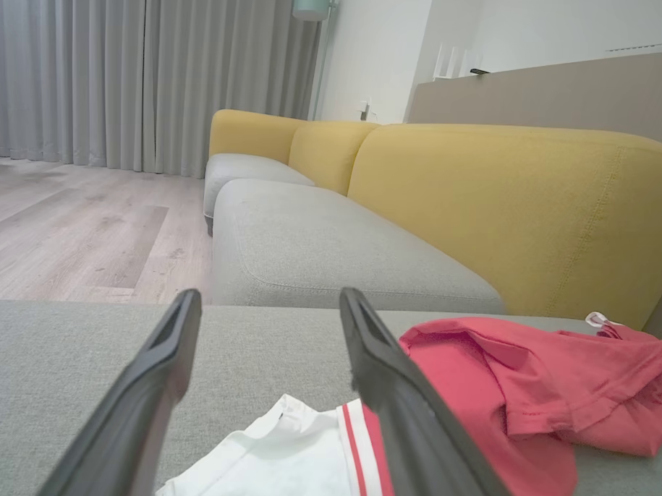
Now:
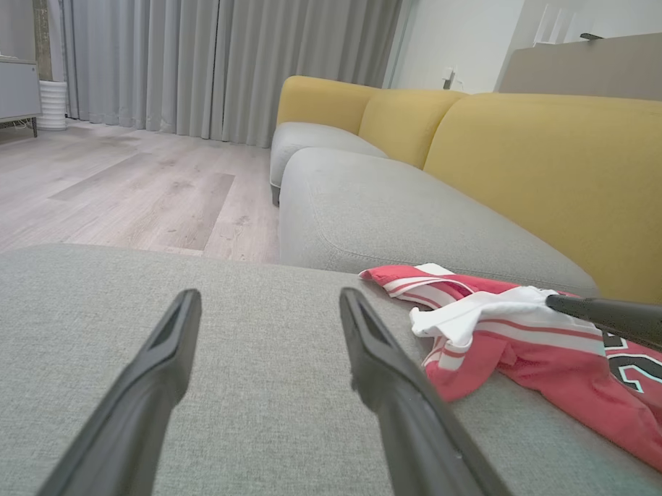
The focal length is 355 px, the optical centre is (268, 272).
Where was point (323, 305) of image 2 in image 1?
[229, 347]
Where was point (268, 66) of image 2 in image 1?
[197, 100]
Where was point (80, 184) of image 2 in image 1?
out of view
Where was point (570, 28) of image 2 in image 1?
[463, 64]
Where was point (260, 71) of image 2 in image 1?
[189, 105]
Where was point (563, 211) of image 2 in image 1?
[466, 229]
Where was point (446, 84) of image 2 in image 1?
[362, 115]
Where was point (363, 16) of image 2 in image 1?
[285, 54]
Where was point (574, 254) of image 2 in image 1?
[479, 267]
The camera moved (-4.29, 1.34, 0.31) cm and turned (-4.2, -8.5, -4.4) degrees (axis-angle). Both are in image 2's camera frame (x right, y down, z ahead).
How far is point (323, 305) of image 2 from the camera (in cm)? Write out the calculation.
Same point in image 1: (229, 347)
Lens distortion: small
Corrected for the turn = (229, 347) rotated by (4.2, 8.5, 4.4) degrees = (277, 319)
Shift in x = 277 - 323 = -46 px
Pixels from centre = 277 - 268 = 9 px
Depth = (focal length × move right - pixels from centre × move ahead) / shift = (355 × (-4.29) - 9 × 0.31) / (-46) = (-1522.95 - 2.79) / (-46) = -1525.74 / (-46) = 33.2 cm
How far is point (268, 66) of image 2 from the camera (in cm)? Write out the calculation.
Same point in image 1: (197, 100)
Lens distortion: small
Corrected for the turn = (197, 100) rotated by (4.2, 8.5, 4.4) degrees = (263, 67)
Shift in x = 263 - 268 = -5 px, too small to triangulate
Depth ≈ 316.9 cm
